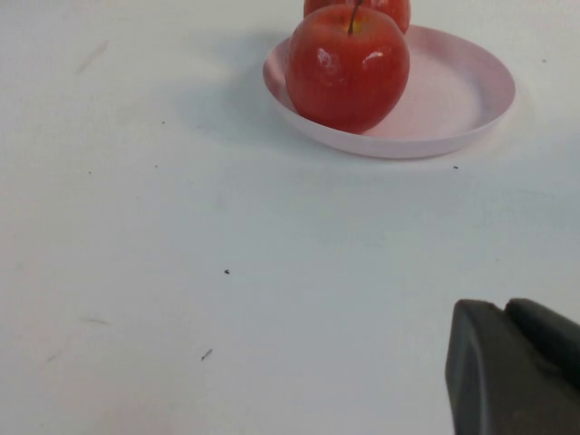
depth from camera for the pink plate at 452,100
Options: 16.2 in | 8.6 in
16.2 in
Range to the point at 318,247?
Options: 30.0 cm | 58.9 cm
30.0 cm
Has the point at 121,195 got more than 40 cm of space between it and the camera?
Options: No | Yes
No
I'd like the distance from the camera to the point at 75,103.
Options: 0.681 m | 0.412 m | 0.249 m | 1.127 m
0.412 m
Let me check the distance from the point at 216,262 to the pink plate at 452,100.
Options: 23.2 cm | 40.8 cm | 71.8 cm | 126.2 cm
23.2 cm
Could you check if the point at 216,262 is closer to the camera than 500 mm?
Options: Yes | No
Yes
